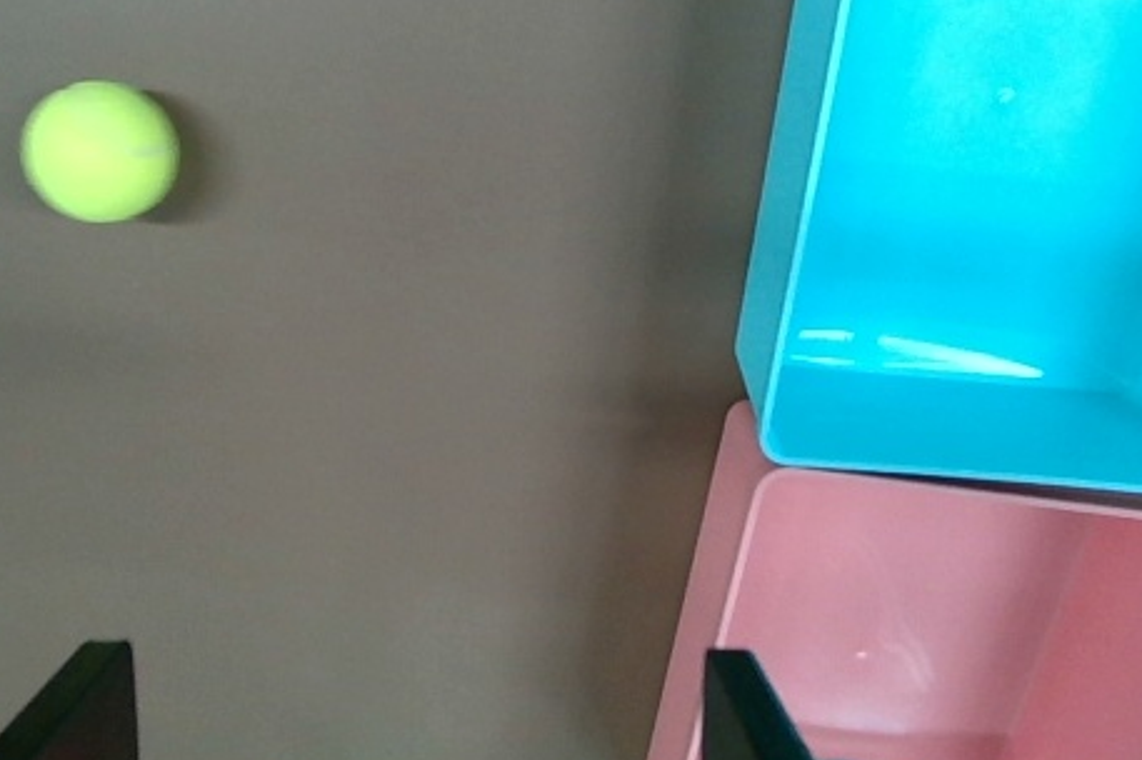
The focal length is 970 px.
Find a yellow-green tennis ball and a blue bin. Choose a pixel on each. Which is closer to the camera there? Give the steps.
Yellow-green tennis ball: pixel (98, 151), depth ≈ 44.6 cm
Blue bin: pixel (1020, 248), depth ≈ 50.1 cm
Depths: 44.6 < 50.1
Closer: yellow-green tennis ball
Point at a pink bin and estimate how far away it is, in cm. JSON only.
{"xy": [1010, 651], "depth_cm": 57.8}
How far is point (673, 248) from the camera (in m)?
0.50
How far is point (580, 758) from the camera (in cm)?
61.2
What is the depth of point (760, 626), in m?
0.57
